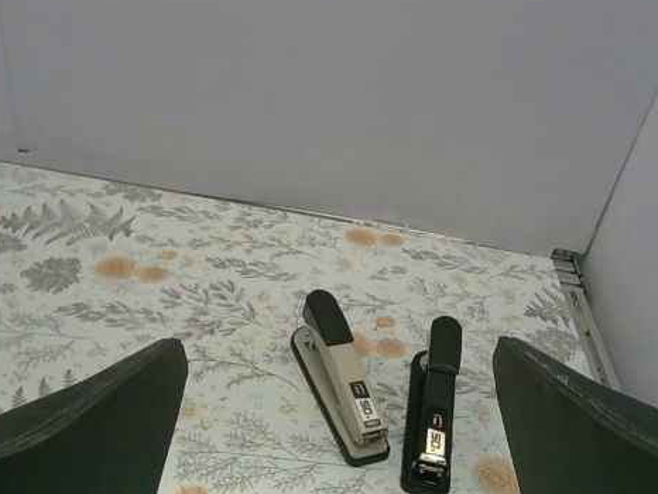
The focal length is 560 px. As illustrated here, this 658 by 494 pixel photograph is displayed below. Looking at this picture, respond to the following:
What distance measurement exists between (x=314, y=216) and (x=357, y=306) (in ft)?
0.616

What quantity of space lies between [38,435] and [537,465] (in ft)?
0.308

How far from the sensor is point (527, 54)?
630mm

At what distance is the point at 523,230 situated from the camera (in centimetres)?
74.1

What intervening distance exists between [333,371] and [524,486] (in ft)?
1.085

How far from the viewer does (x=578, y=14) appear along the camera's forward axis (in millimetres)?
602

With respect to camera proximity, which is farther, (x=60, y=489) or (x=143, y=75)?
(x=143, y=75)

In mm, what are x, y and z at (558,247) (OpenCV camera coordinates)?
(312, 1, 746)

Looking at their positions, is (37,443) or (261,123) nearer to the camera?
(37,443)

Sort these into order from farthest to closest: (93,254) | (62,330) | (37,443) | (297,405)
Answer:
(93,254) > (62,330) > (297,405) > (37,443)

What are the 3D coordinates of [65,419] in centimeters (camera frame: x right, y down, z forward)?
(-4.2, 2.7, 8.7)

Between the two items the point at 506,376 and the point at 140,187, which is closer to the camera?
the point at 506,376

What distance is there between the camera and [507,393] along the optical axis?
13.5 cm

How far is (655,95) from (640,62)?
0.043m

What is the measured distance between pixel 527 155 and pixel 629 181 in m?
0.122

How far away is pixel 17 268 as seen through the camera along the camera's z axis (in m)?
0.571

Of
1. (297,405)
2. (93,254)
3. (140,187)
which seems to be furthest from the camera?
(140,187)

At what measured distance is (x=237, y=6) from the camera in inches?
25.51

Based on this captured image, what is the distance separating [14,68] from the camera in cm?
72.2

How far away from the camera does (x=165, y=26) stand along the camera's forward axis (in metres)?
0.670

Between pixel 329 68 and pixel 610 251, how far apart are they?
405mm

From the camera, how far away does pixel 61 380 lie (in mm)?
456

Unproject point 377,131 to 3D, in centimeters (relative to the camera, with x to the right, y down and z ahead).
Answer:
(6.1, -14.3, 70.2)
